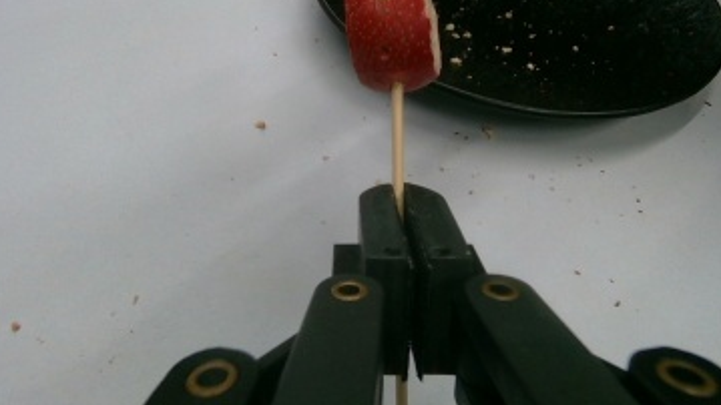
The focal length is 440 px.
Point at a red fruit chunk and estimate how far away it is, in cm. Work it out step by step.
Position in the image: (390, 17)
Endpoints: (346, 30), (436, 22)
Apparent size = sqrt((436 - 346)^2 + (30 - 22)^2) = 90 px
Physical size: about 2.0 cm
Distance from the camera = focal length * physical size / apparent size = 440 * 2.0 / 90 = 9.8 cm
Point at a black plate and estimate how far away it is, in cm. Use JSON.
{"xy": [589, 39], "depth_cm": 21.7}
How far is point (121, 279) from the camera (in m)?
0.142
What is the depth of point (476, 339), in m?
0.066
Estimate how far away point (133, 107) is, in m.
0.187
